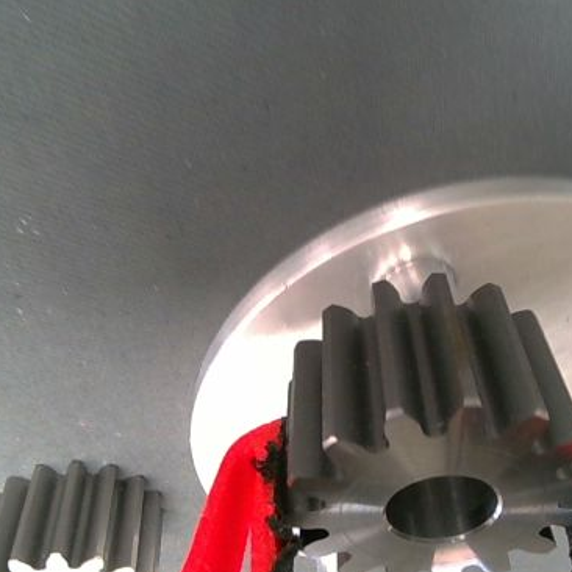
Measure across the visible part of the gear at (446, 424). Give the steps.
Actual size ≈ 3.9 cm
Edges: (290, 492), (560, 375)
Apparent size = √((560 - 290)² + (492 - 375)²) = 294 px
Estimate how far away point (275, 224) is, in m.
0.115
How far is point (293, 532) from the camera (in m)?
0.082
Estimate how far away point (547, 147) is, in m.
0.114
